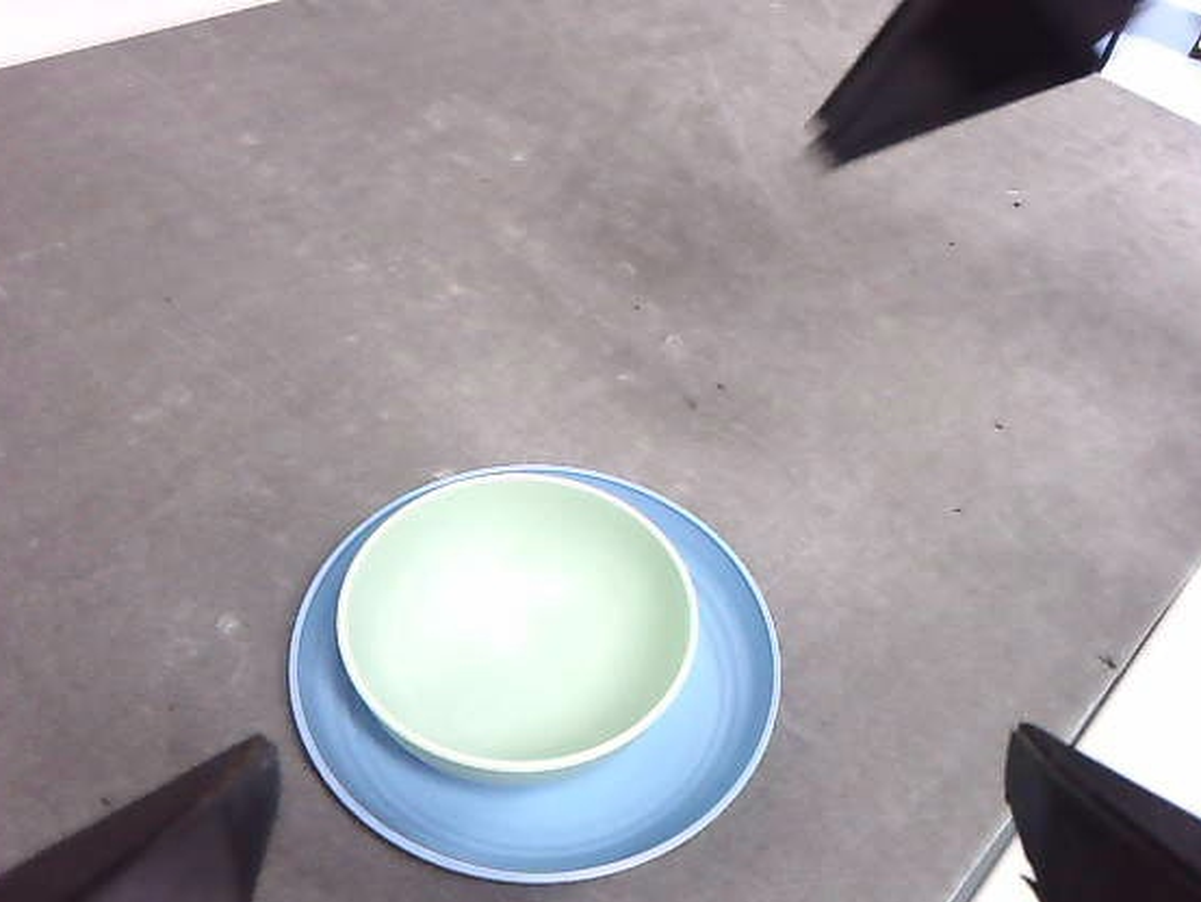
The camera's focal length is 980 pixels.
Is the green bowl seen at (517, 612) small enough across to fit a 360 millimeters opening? Yes
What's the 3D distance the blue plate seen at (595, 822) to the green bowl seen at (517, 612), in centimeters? 10.2 centimeters
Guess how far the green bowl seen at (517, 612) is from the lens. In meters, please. 0.439 meters
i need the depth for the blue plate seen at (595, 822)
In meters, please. 0.383 meters
